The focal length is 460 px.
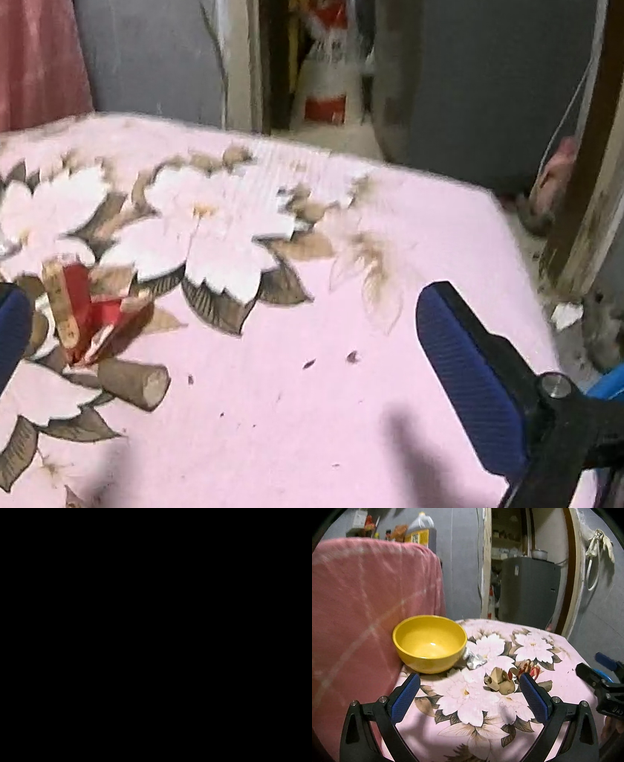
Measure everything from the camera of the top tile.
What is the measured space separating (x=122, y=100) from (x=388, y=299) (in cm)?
59.6

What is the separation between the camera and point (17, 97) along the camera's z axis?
0.41 metres

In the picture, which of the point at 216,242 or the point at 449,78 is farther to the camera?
the point at 449,78

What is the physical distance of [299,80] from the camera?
1.51 meters

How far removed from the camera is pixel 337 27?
4.545 ft

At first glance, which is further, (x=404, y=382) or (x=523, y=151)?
(x=523, y=151)

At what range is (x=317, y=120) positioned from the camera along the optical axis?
1.57 m

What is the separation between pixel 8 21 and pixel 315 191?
389mm

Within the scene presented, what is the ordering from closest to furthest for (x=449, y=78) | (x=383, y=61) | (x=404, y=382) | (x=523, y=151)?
1. (x=404, y=382)
2. (x=449, y=78)
3. (x=523, y=151)
4. (x=383, y=61)

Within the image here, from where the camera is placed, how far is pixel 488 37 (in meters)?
0.91

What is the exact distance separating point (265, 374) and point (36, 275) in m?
0.14

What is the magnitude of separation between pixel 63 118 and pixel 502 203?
42.96 inches

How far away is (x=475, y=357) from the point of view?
0.09 metres

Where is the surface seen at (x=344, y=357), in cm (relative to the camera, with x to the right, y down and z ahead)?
(1.5, 4.5, 19.4)

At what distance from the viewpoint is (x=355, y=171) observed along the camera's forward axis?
30.6cm

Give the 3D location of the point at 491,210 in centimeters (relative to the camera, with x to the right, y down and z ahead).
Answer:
(12.5, -2.4, 30.1)

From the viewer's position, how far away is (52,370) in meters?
0.19

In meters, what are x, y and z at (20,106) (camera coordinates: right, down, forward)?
(-0.330, -0.159, 0.424)

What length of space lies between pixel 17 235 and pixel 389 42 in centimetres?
118.4

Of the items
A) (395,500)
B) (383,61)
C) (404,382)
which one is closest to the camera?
(395,500)

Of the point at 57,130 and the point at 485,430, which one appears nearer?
the point at 485,430

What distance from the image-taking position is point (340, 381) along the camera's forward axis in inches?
7.35

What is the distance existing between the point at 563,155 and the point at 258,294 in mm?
1082
